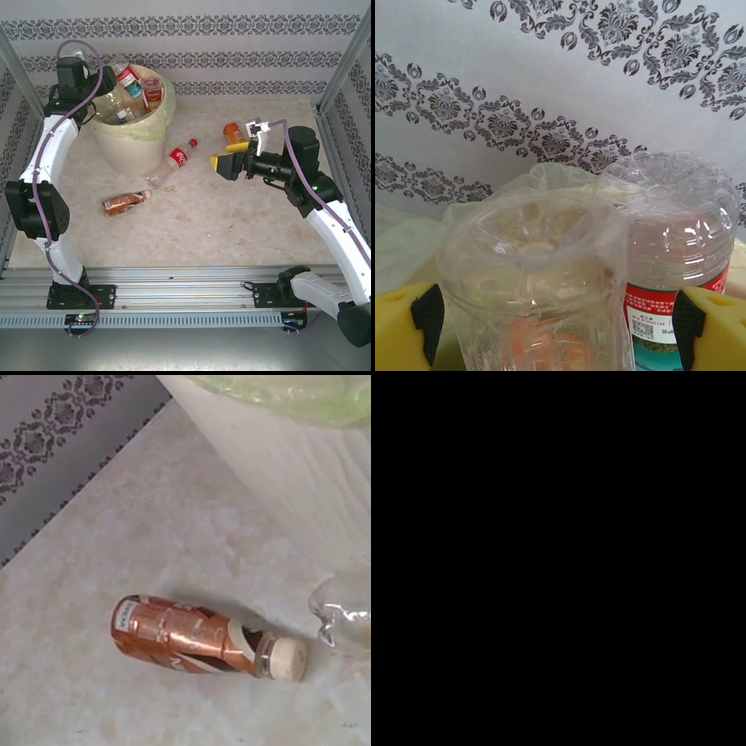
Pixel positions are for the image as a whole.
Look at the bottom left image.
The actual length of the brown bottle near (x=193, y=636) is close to 168 millimeters.
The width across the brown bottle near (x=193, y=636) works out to 49 millimeters.
